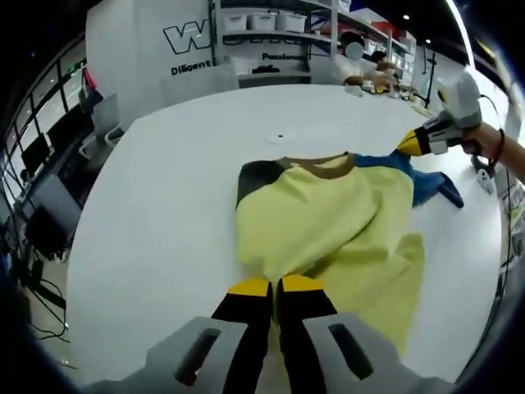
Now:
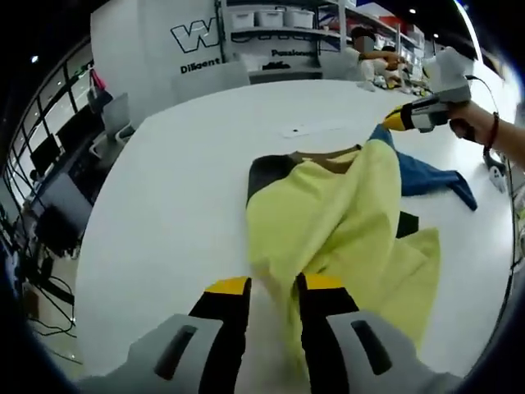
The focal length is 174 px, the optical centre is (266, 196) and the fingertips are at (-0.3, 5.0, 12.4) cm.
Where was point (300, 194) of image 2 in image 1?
[288, 198]
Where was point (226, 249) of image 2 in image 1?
[217, 251]
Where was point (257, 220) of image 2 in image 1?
[247, 223]
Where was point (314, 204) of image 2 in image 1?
[302, 208]
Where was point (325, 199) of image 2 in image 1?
[312, 203]
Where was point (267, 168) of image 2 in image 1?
[256, 173]
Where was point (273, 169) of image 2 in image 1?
[262, 174]
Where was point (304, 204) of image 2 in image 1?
[293, 208]
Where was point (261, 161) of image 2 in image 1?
[250, 166]
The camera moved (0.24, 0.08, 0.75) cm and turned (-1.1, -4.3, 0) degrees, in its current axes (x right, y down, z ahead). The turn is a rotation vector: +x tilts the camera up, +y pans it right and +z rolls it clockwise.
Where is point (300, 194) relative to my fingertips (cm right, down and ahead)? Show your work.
Match in image 1: (288, 198)
Lens distortion: small
Corrected for the turn = (288, 198) rotated by (1.1, 4.3, 0) degrees = (301, 195)
Disparity in x = 301 - 300 = 1 px, too small to triangulate
Depth by eye: about 20.4 cm
Right of the camera = (x - centre x) * depth / focal length = (300 - 266) * 20.4 / 174 = 4.0 cm
Down from the camera = (y - centre y) * depth / focal length = (194 - 196) * 20.4 / 174 = -0.2 cm
Offset = (right, down, depth) - fingertips = (4.0, -0.2, 20.4) - (-0.3, 5.0, 12.4) = (4.3, -5.2, 8.0) cm
Would closing now pinch that exact spot? no
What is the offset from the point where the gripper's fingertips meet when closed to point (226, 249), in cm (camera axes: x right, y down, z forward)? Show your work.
Match in image 1: (217, 251)
Lens distortion: small
Corrected for the turn = (217, 251) rotated by (1.1, 4.3, 0) degrees = (231, 246)
Disparity in x = 231 - 226 = 5 px, too small to triangulate
Depth by eye: about 17.4 cm
Right of the camera: about -4.2 cm
Down from the camera: about 5.5 cm
Offset = (right, down, depth) - fingertips = (-4.2, 5.5, 17.4) - (-0.3, 5.0, 12.4) = (-3.9, 0.5, 5.0) cm
Would closing now pinch that exact spot? no
